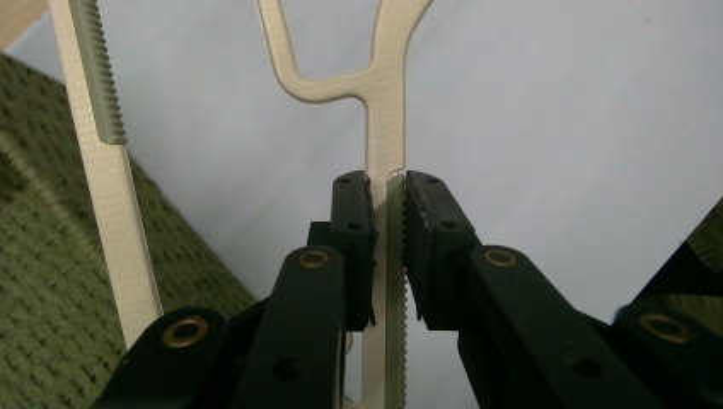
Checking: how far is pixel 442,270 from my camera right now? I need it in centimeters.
8.0

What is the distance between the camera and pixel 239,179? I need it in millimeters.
276

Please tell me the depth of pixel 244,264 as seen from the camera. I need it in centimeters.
26.9

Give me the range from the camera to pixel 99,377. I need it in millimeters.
263

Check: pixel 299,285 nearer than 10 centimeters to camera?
yes

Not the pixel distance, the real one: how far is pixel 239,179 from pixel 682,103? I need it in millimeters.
333

